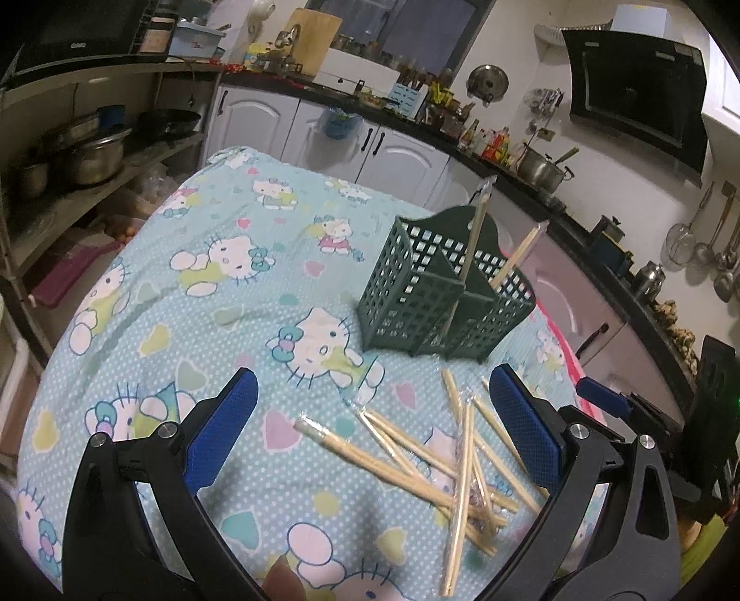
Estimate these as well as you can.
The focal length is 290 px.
(1) Locate a dark green lattice utensil basket with one point.
Solution: x=445, y=295
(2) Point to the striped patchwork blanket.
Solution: Not in frame
(3) distance from camera to the point at x=349, y=155? Give it in millimeters. Roughly is fine. Write numbers in words.
Solution: One thousand three hundred eleven millimetres
(4) Where in the image can you see the tablecloth?
Solution: x=208, y=287
(5) depth check: the point at x=420, y=144 beyond the point at x=471, y=151? (Y/N)
Solution: N
